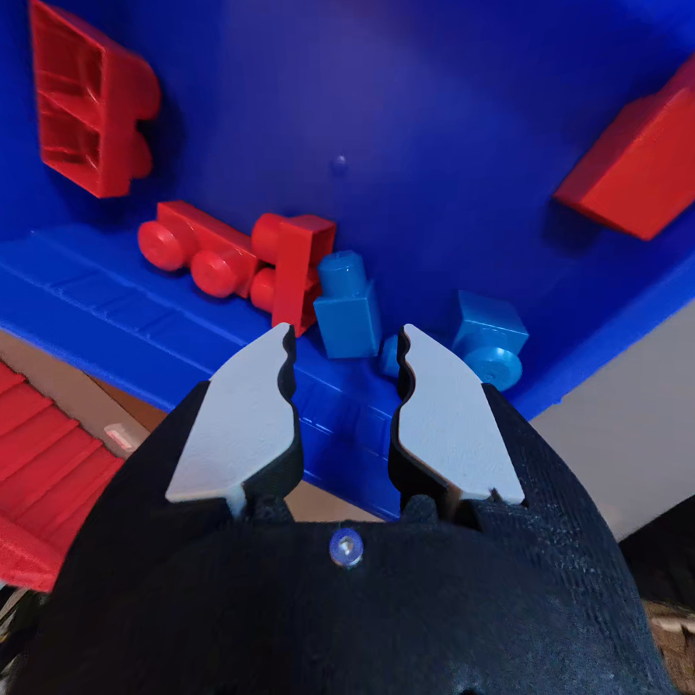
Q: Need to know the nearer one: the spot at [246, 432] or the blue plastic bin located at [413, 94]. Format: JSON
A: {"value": "spot at [246, 432]"}
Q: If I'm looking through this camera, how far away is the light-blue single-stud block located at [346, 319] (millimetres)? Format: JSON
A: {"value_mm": 164}
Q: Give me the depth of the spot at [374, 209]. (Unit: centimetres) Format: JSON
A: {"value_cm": 15.9}
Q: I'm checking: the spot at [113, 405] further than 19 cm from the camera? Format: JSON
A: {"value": true}
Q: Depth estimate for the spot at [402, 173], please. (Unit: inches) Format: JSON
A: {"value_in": 5.8}
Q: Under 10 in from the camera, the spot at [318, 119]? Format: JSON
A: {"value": true}
